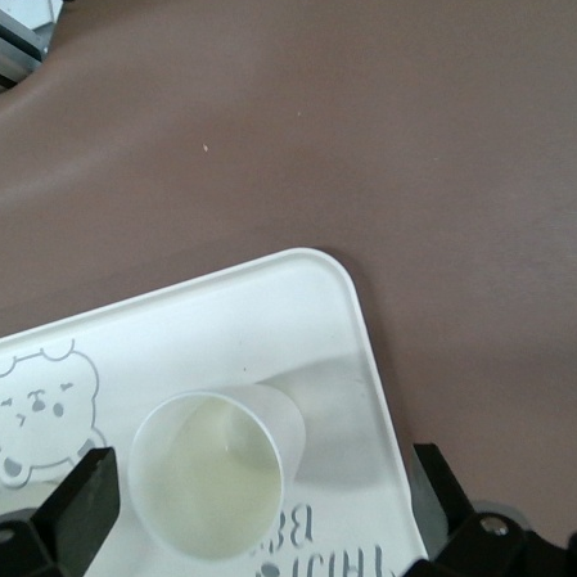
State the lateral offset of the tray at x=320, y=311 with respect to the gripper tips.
2.6 centimeters right or so.

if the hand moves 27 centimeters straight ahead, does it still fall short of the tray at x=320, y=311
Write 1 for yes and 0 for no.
0

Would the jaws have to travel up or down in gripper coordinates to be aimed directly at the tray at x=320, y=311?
It's up in the gripper's frame.

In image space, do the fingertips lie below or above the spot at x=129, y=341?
In the camera image, the fingertips are below the spot at x=129, y=341.

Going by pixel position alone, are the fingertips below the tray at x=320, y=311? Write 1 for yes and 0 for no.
1.

